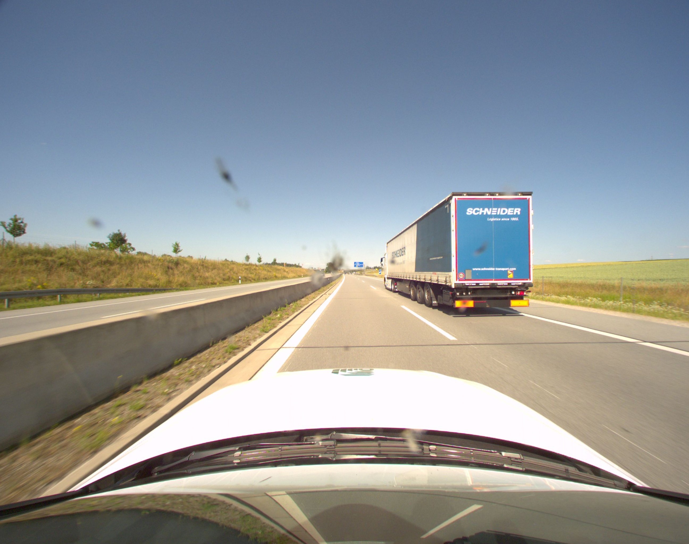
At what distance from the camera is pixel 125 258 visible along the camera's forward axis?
25.7 metres

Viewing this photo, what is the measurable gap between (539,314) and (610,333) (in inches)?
108

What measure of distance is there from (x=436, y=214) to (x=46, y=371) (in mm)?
9911

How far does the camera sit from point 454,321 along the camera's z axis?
7.76 m

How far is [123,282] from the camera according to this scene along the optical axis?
21.9m

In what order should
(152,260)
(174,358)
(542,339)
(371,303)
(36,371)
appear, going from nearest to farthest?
(36,371), (174,358), (542,339), (371,303), (152,260)

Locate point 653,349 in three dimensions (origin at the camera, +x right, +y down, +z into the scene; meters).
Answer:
(5.67, 1.46, 4.81)

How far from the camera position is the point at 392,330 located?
6.73m

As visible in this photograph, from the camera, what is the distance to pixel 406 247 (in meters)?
14.6

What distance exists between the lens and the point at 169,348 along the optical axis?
4.23 metres

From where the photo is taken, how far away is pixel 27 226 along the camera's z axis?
22512mm

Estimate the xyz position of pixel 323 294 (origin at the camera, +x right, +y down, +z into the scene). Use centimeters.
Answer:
(-184, 175, 1871)

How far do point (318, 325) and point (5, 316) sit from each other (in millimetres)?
11496

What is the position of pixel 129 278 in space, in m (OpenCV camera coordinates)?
(-19.30, 0.71, 22.62)

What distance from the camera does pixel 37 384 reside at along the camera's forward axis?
2.55m

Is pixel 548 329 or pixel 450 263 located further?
pixel 450 263

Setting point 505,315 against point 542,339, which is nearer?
point 542,339

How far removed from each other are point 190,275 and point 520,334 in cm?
3489

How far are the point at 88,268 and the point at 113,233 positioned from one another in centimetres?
1406

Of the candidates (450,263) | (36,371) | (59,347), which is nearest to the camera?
(36,371)

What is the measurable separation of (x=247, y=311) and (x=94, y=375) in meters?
4.54

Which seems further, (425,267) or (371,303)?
(371,303)

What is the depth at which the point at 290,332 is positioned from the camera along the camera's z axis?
22.2 feet
